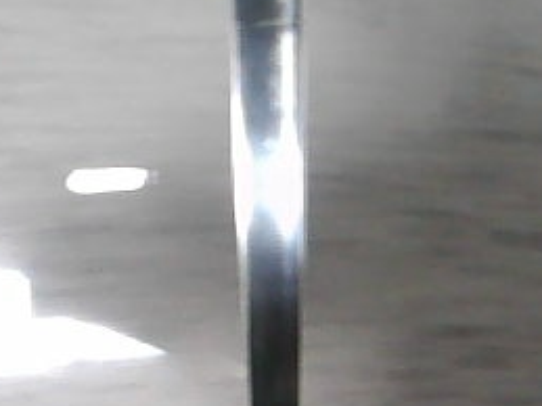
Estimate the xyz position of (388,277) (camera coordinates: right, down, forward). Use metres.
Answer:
(0.018, 0.012, 0.160)

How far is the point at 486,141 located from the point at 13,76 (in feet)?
0.234

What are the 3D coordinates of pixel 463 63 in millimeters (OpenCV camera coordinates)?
(28, -20, 154)

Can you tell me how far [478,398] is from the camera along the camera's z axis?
0.532 ft

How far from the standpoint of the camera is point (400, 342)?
16.1cm

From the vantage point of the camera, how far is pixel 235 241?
0.158 meters

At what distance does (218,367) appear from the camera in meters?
0.163

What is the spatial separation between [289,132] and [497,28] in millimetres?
71

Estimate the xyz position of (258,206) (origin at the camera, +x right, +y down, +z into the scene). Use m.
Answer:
(-0.001, 0.000, 0.098)

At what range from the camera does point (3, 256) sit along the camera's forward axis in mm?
161

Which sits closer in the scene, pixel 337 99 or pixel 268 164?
pixel 268 164

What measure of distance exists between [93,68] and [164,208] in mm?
23

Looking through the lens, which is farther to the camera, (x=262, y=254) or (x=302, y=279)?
(x=302, y=279)

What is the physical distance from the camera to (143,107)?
156mm

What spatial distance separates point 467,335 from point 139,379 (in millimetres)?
53

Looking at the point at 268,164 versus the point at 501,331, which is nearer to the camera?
the point at 268,164

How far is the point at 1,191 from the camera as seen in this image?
6.26 inches

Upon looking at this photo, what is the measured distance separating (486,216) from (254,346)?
0.066 metres

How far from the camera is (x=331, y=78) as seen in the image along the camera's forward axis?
0.155 meters

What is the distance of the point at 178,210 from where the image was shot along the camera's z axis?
0.521ft
